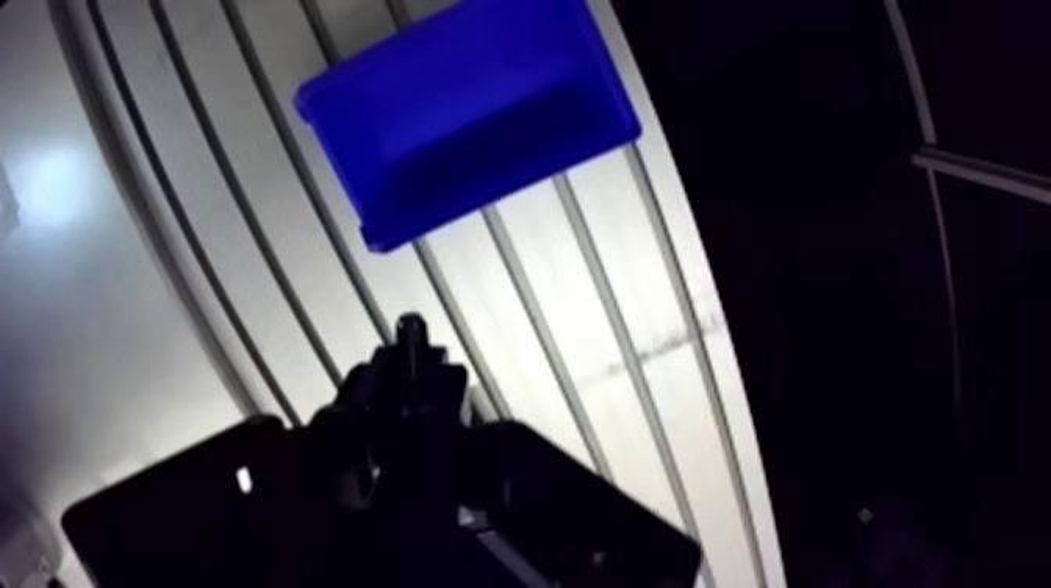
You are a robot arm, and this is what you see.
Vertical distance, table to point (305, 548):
31.0 centimeters
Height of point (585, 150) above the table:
7.4 centimeters
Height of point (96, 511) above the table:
30.2 centimeters
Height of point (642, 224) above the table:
0.0 centimeters
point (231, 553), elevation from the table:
31.4 centimeters
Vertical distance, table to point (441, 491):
29.6 centimeters
